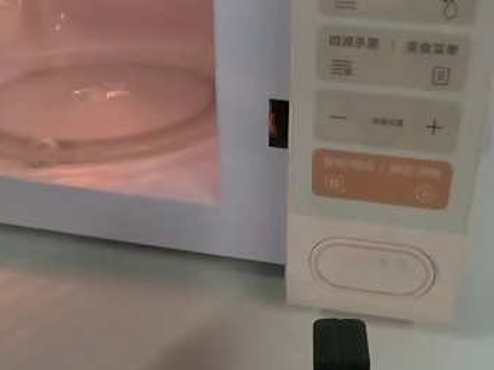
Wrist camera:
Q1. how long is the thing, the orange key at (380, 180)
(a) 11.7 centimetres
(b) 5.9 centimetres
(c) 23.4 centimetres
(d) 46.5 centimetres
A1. b

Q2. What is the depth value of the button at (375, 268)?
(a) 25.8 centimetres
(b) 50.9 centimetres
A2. a

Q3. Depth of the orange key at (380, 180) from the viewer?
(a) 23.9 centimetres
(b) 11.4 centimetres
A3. a

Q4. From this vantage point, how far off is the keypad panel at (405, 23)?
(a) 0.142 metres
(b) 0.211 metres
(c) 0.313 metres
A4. b

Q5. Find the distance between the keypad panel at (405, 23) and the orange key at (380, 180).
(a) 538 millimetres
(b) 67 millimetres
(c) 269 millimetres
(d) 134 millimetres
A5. b

